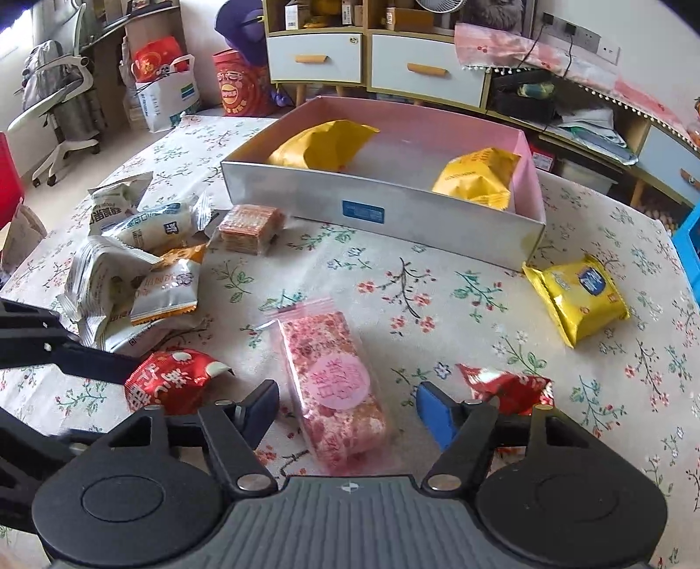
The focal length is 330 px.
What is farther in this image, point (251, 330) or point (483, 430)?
point (251, 330)

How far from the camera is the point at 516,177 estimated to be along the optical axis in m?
0.280

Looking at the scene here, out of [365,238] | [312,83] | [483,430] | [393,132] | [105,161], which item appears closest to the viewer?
[483,430]

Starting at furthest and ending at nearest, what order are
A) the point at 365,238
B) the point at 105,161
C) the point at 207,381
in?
the point at 105,161 → the point at 365,238 → the point at 207,381

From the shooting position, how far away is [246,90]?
1.100 meters

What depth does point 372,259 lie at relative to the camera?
0.223 m

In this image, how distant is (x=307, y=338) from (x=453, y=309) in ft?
0.316

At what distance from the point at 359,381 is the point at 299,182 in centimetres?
15.6

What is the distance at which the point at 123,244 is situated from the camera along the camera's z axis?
7.78 inches

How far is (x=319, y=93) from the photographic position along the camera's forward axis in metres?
1.039

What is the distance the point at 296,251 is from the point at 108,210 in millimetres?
188

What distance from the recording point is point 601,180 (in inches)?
31.10

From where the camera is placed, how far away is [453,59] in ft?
2.351

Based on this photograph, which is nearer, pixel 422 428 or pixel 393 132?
pixel 422 428

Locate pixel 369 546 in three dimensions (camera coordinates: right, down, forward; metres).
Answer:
(0.003, 0.034, 0.038)

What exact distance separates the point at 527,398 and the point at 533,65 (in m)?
0.989

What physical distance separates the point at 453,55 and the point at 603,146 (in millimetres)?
530

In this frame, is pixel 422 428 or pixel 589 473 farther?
pixel 422 428

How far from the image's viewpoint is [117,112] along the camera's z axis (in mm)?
1441

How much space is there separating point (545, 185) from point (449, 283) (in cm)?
21.7

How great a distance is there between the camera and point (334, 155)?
0.269 m

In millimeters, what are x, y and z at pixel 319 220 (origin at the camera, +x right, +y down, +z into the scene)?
(-26, -70, 250)

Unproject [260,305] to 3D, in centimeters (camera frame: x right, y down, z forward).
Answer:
(-5.8, -0.3, 20.3)
